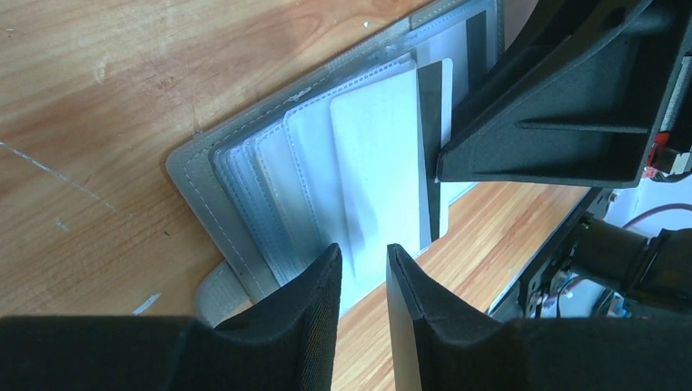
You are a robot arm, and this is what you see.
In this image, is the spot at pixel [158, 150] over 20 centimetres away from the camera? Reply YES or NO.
NO.
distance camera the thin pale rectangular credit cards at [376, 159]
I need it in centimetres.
Somewhere near 14.7 centimetres.
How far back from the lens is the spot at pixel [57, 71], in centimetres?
Approximately 8.7 centimetres.
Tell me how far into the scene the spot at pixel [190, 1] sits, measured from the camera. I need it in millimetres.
99 millimetres, roughly.
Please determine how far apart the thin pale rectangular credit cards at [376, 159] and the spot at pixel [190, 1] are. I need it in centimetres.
The distance is about 7.8 centimetres.
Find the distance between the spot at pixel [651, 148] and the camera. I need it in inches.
Estimated at 6.0 inches.
